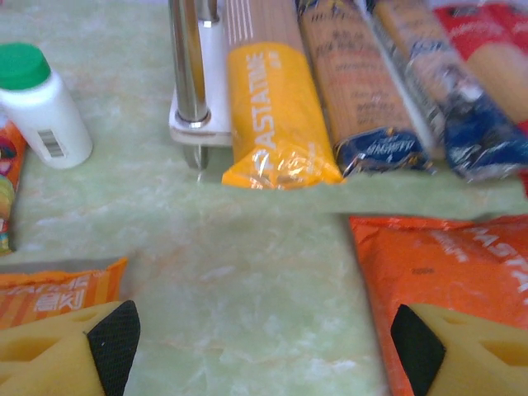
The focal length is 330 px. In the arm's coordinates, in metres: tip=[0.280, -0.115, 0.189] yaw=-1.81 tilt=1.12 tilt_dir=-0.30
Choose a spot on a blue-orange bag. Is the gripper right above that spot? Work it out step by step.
Blue-orange bag: pixel (58, 289)
Going straight down, the gripper lands at: (236, 372)
Error right in the image ≈ -0.125 m
Error up in the image ≈ 0.040 m
Image right, in the arm's axes = (cos(yaw), sin(yaw)) = (cos(-1.81), sin(-1.81)) = (-0.237, -0.972)
Image up, in the arm's axes = (-sin(yaw), cos(yaw)) = (0.972, -0.237)
Move = error right · image right + error up · image up = -0.125 · (-0.237, -0.972) + 0.040 · (0.972, -0.237) = (0.069, 0.112) m
Goal = tip + move = (0.280, -0.115) + (0.069, 0.112) = (0.349, -0.003) m
Distance to move = √(0.069² + 0.112²) = 0.132 m
Lined up (within 0.02 m)? 0.132 ≥ 0.02, so no
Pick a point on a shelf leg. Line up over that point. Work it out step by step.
Shelf leg: pixel (190, 67)
Going straight down, the gripper lands at: (236, 372)
Error right in the image ≈ -0.052 m
Error up in the image ≈ 0.179 m
Image right, in the arm's axes = (cos(yaw), sin(yaw)) = (cos(-1.81), sin(-1.81)) = (-0.237, -0.972)
Image up, in the arm's axes = (-sin(yaw), cos(yaw)) = (0.972, -0.237)
Move = error right · image right + error up · image up = -0.052 · (-0.237, -0.972) + 0.179 · (0.972, -0.237) = (0.186, 0.008) m
Goal = tip + move = (0.280, -0.115) + (0.186, 0.008) = (0.466, -0.107) m
Distance to move = √(0.186² + 0.008²) = 0.186 m
Lined up before the move (within 0.02 m)? 0.186 ≥ 0.02, so no
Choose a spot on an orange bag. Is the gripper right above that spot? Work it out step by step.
Orange bag: pixel (462, 281)
Going straight down, the gripper lands at: (236, 372)
Error right in the image ≈ 0.164 m
Error up in the image ≈ 0.059 m
Image right, in the arm's axes = (cos(yaw), sin(yaw)) = (cos(-1.81), sin(-1.81)) = (-0.237, -0.972)
Image up, in the arm's axes = (-sin(yaw), cos(yaw)) = (0.972, -0.237)
Move = error right · image right + error up · image up = 0.164 · (-0.237, -0.972) + 0.059 · (0.972, -0.237) = (0.018, -0.173) m
Goal = tip + move = (0.280, -0.115) + (0.018, -0.173) = (0.298, -0.288) m
Distance to move = √(0.018² + (-0.173)²) = 0.174 m
Lined up (within 0.02 m)? 0.174 ≥ 0.02, so no
